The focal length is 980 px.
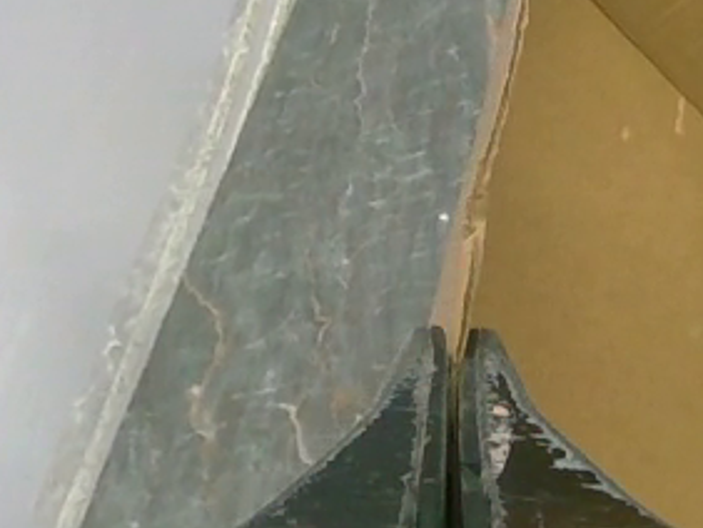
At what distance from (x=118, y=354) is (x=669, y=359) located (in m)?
0.368

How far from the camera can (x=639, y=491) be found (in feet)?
0.734

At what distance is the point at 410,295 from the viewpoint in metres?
0.485

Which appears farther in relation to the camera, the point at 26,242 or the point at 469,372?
the point at 26,242

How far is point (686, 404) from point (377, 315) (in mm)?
257

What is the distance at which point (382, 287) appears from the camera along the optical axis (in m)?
0.495

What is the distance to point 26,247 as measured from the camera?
0.508m

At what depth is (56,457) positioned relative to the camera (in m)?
0.524

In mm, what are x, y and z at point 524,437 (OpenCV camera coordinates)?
(18, 18, 100)

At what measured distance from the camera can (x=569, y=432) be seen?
209mm

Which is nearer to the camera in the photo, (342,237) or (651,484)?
(651,484)

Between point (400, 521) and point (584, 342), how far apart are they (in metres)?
0.146

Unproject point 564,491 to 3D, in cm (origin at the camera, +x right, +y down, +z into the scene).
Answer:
(1.9, 2.0, 8.5)

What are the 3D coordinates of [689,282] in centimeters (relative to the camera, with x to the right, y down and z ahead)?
(9.0, 0.5, 25.1)

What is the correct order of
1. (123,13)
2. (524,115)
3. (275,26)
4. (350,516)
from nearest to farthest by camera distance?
(350,516)
(524,115)
(123,13)
(275,26)

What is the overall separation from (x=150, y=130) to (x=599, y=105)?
0.378m

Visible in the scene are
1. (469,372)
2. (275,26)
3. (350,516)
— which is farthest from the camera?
(275,26)

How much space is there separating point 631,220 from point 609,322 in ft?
0.094

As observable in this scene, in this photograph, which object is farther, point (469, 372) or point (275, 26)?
point (275, 26)

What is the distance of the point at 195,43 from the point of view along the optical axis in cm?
59.7

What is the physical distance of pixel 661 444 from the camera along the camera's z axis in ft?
0.766

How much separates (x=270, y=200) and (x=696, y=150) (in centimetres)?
33.2

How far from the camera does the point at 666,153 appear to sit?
25.2cm
